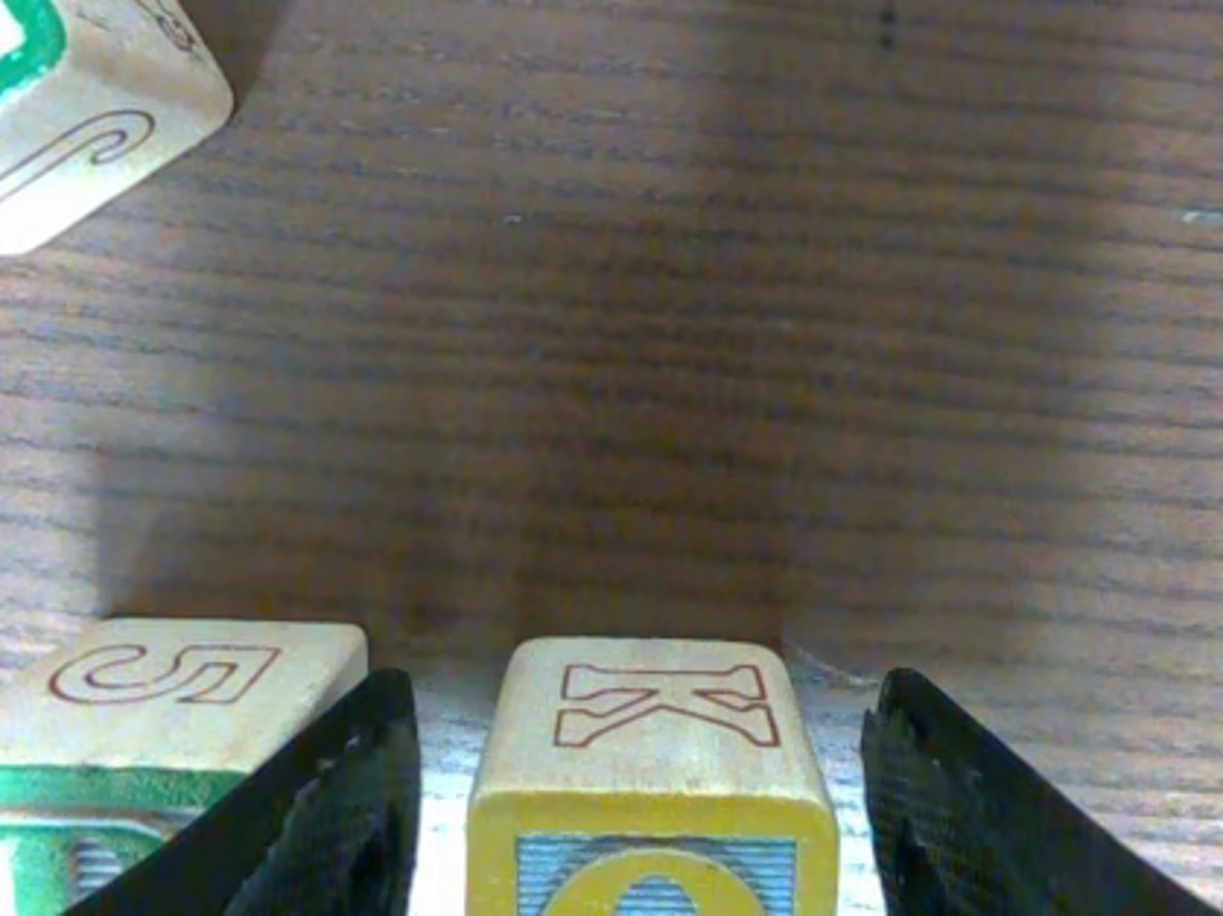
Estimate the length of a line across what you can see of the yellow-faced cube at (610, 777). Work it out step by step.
Real size ~ 2.8 cm
Endpoints: (480, 777), (821, 777)
Size in pixels = 821 - 480 = 341 px
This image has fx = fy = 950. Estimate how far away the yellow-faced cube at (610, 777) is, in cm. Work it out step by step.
Distance from the camera = focal length * real size / size in pixels = 950 * 2.8 / 341 = 7.8 cm
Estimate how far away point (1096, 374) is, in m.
0.100
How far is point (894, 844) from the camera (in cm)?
7.3
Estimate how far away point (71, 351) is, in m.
0.099
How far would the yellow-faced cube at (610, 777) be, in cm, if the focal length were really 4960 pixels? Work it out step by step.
Distance from the camera = focal length * real size / size in pixels = 4960 * 2.8 / 341 = 40.7 cm
